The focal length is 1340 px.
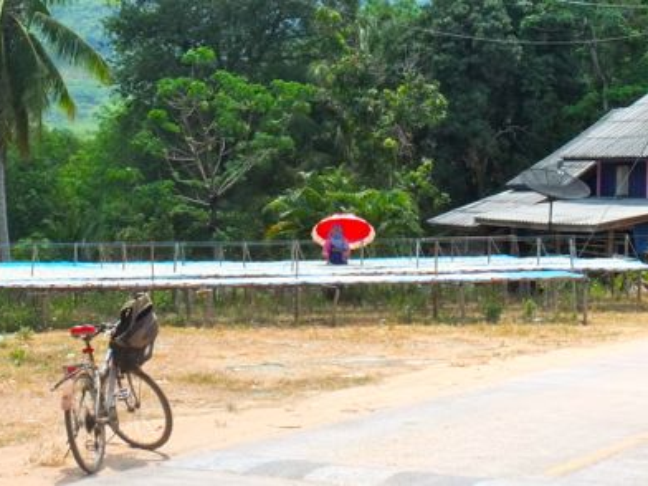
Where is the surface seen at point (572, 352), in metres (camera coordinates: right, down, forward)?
(3.57, 1.58, 19.15)

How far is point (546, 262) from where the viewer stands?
90.9ft

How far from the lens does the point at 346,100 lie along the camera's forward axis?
4201 cm

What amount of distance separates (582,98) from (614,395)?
34.7 metres

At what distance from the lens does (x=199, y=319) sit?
2400 cm

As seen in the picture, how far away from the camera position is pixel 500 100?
4702cm

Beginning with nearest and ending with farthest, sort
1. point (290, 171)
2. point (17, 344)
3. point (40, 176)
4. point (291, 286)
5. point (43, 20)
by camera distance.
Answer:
point (17, 344)
point (291, 286)
point (43, 20)
point (290, 171)
point (40, 176)

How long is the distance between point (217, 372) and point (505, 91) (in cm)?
3166

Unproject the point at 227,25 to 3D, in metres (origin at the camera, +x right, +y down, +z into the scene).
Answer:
(-3.51, -7.90, 49.02)

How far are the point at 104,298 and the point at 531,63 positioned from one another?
989 inches

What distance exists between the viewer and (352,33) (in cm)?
4550

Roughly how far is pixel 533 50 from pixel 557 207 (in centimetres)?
1180

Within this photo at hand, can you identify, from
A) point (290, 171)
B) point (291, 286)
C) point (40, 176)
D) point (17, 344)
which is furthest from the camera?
point (40, 176)

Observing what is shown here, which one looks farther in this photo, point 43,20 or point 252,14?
point 252,14

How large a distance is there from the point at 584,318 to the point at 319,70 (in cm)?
2075

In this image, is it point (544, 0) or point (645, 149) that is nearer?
point (645, 149)

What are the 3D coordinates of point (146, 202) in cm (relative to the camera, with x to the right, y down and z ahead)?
(-554, -127, 4226)

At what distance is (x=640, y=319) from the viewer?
82.1 feet

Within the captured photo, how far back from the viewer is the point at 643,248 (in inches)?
1406

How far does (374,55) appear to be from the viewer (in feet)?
151

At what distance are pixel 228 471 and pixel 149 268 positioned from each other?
16905mm

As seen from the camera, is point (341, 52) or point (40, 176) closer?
point (341, 52)

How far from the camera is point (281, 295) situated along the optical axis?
85.8 ft
